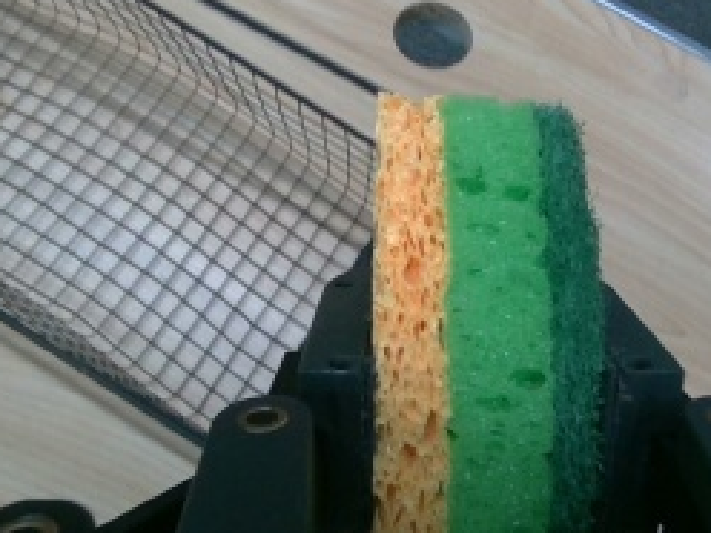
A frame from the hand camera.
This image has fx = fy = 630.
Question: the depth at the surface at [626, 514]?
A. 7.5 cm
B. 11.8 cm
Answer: A

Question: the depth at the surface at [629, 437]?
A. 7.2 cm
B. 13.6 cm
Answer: A

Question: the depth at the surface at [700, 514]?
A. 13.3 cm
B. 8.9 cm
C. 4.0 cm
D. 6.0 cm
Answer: D

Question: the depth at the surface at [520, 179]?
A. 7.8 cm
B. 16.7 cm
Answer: A

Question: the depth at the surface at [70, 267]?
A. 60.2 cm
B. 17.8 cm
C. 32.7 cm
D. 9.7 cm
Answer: C

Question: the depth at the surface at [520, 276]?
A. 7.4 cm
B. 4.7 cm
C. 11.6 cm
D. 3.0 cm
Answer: A

